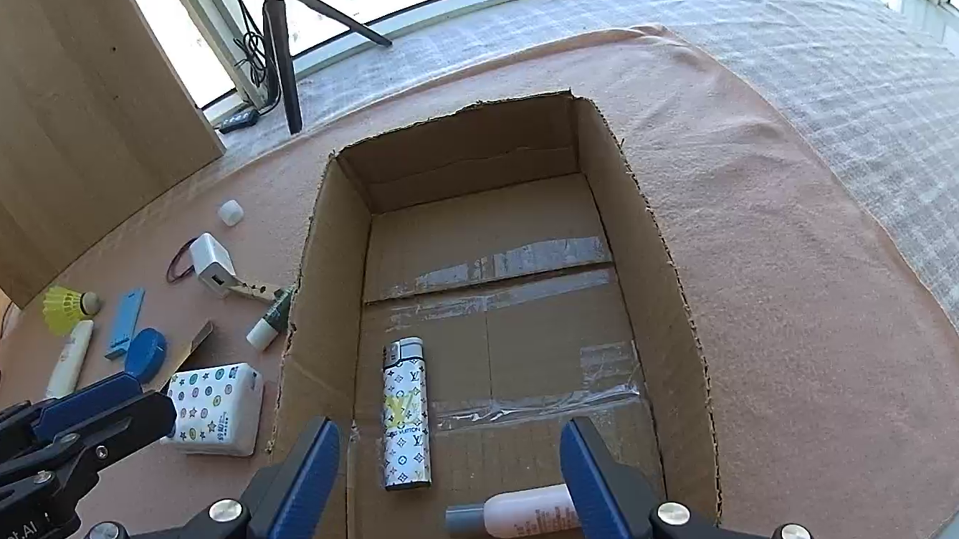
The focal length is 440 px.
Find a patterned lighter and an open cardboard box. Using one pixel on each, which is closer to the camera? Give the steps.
Patterned lighter: pixel (405, 416), depth ≈ 21.3 cm
Open cardboard box: pixel (676, 314), depth ≈ 16.0 cm
Compare the depths: 16.0 < 21.3
Answer: open cardboard box
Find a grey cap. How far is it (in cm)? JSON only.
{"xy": [465, 520], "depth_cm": 17.6}
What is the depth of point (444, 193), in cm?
30.0
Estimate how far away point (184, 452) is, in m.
0.253
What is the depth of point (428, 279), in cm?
26.9
